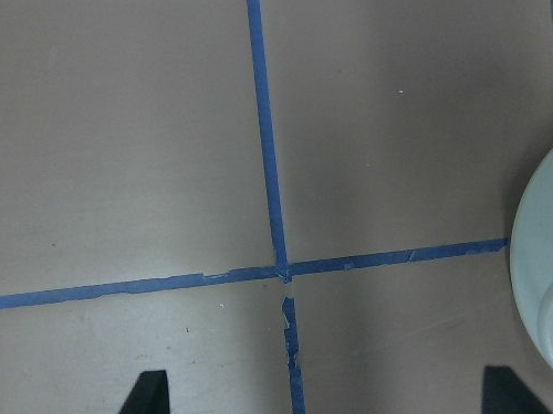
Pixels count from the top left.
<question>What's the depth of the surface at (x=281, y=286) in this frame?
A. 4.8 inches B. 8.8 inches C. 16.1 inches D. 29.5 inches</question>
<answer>C</answer>
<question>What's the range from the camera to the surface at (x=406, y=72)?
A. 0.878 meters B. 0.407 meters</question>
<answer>B</answer>
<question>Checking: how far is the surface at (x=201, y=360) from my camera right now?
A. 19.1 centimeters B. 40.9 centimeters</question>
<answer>B</answer>
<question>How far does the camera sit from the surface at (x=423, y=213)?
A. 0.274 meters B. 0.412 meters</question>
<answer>B</answer>
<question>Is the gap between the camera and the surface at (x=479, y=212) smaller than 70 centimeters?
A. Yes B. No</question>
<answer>A</answer>
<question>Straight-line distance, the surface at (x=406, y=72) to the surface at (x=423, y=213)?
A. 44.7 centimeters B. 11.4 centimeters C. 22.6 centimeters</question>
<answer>B</answer>
